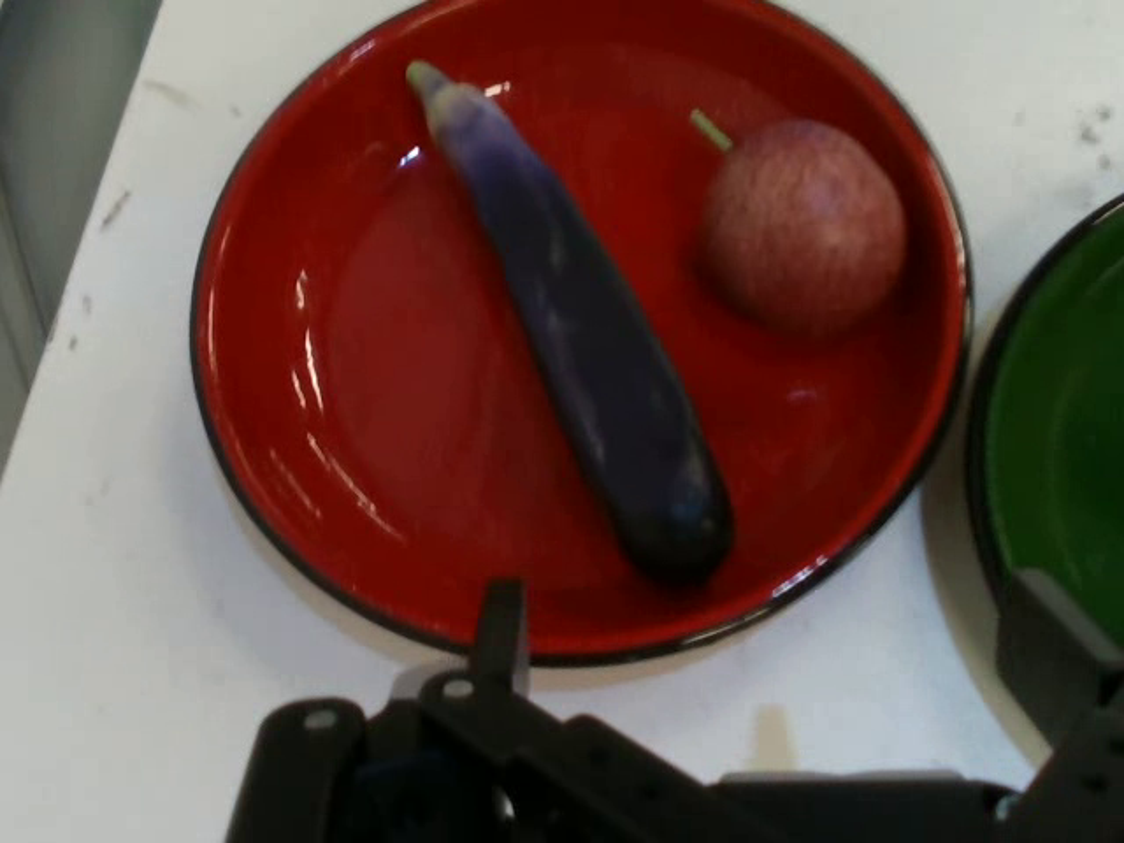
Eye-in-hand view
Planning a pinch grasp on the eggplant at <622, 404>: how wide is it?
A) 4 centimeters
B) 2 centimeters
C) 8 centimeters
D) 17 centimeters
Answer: A
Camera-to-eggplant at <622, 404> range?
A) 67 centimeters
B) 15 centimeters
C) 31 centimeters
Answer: C
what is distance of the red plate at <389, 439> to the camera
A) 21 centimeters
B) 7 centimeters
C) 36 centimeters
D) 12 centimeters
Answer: C
